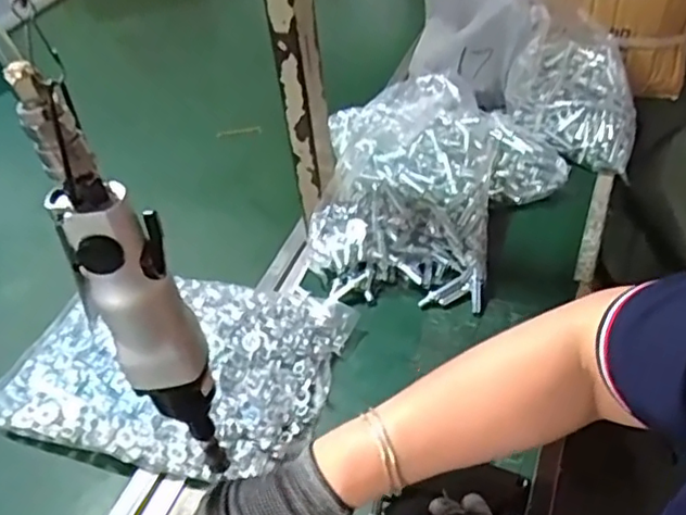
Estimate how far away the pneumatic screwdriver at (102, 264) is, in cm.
40.3
